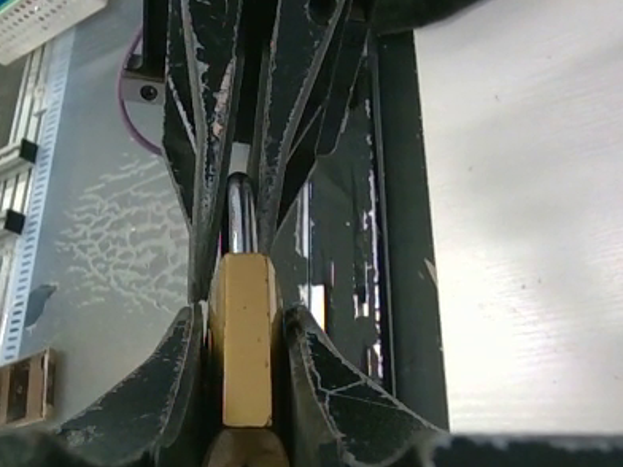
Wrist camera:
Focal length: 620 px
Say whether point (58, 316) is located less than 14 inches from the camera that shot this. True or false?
False
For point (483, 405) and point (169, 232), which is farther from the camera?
Point (169, 232)
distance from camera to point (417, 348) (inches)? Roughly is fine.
18 inches
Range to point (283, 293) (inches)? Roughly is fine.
20 inches
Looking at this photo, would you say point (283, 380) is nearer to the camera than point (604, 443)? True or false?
False
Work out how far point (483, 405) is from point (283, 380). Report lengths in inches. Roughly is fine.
13 inches
